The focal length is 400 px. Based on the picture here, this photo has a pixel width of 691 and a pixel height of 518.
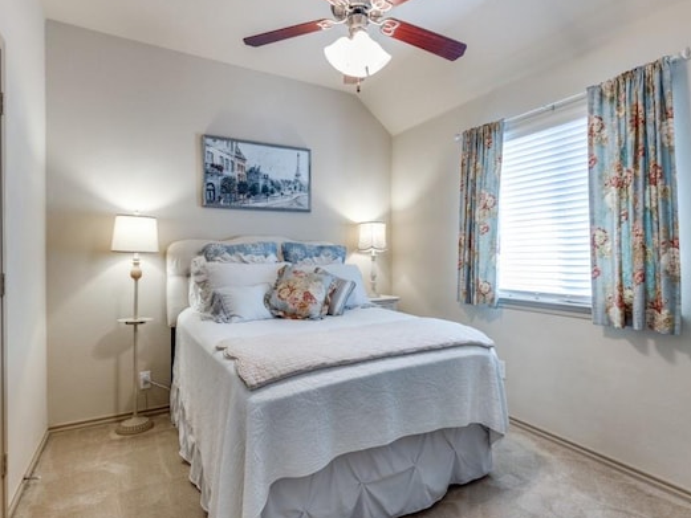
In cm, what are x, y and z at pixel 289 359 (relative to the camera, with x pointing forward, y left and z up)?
(167, 23, -42)

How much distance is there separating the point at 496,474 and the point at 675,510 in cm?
82

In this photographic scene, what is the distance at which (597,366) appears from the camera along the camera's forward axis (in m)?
2.41

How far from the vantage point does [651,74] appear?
6.80 feet

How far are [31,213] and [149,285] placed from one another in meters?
0.96

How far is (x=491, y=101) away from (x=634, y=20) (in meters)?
1.04

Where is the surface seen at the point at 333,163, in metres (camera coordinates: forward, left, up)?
(4.06, 0.11, 0.96)

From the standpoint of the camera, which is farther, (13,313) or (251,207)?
(251,207)

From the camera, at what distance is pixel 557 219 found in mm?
2703

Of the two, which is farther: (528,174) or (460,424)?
(528,174)

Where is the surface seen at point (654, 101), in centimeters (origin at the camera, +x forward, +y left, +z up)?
(206, -162, 83)

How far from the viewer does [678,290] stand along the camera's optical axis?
1.98 meters

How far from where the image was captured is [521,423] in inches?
114

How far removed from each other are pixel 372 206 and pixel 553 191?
1.92 m

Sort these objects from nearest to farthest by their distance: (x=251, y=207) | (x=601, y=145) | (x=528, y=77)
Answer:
(x=601, y=145) → (x=528, y=77) → (x=251, y=207)

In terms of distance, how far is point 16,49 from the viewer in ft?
7.08

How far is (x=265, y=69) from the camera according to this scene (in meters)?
3.65

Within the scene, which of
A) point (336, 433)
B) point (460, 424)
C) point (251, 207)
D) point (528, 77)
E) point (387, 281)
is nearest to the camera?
point (336, 433)

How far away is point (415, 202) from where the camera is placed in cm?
398

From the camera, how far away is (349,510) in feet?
5.68

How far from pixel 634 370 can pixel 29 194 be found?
12.0 feet

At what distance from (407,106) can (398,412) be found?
3.01 m

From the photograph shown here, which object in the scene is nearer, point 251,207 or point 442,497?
point 442,497
